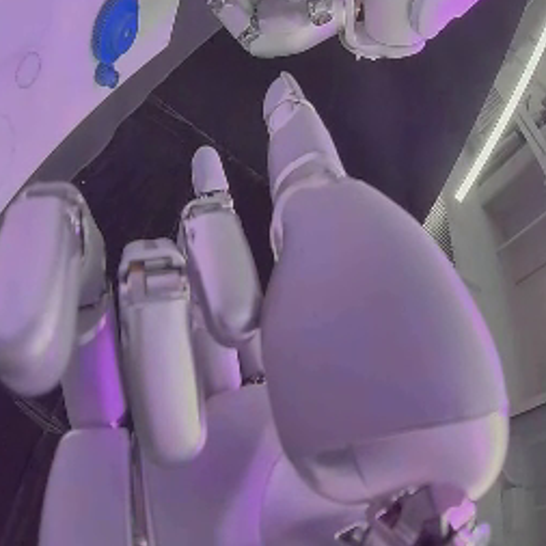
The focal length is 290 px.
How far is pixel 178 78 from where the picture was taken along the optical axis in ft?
2.729

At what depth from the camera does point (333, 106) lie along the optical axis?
0.977 m

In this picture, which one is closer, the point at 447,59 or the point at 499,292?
the point at 447,59

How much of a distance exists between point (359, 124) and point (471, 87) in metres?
0.560

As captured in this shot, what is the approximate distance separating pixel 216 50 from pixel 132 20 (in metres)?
0.715

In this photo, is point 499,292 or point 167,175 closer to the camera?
point 167,175

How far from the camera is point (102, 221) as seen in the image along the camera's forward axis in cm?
71.2

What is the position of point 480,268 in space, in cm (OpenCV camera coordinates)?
(157.8, 3.0, 189.0)

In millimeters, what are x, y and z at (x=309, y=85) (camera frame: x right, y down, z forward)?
(128, -529, 927)

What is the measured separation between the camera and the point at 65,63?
0.180 metres

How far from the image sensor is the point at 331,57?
885mm

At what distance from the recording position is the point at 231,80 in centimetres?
86.5

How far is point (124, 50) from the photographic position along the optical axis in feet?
0.748

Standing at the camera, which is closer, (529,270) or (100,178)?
(100,178)

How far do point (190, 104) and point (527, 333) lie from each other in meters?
2.832

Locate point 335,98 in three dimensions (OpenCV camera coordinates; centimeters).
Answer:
(22.9, -51.0, 96.2)

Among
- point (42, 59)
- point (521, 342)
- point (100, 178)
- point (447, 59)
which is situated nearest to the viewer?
point (42, 59)

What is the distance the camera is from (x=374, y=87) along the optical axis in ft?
3.125

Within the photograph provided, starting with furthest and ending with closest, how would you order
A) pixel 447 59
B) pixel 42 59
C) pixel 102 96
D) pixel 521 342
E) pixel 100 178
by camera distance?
pixel 521 342 → pixel 447 59 → pixel 100 178 → pixel 102 96 → pixel 42 59

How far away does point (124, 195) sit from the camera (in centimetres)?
76.2

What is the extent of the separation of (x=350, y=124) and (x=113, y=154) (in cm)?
83.8

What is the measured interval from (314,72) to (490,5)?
2.801 feet

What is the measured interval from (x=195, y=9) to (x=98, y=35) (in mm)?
265
